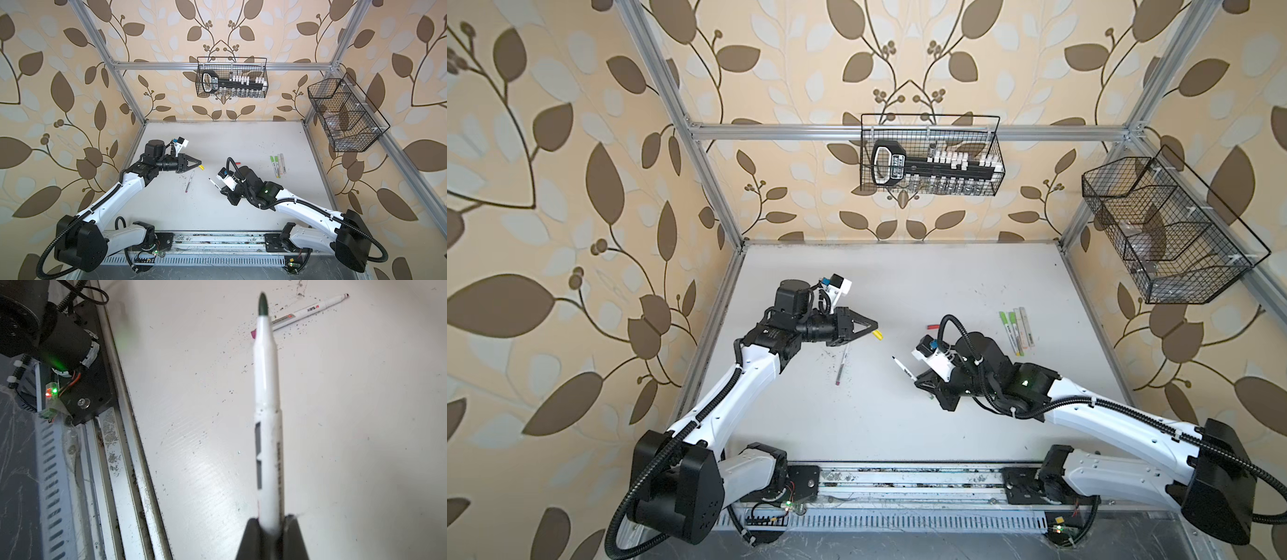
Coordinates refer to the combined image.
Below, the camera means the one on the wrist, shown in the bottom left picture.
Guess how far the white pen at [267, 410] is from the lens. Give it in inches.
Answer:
3.4 in
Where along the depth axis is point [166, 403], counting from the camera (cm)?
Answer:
31.9 cm
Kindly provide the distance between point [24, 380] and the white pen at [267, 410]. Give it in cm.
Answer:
43.3 cm
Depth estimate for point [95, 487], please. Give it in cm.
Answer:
31.6 cm
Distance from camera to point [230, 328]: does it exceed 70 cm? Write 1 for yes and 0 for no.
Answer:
0
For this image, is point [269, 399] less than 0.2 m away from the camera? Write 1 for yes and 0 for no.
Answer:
1
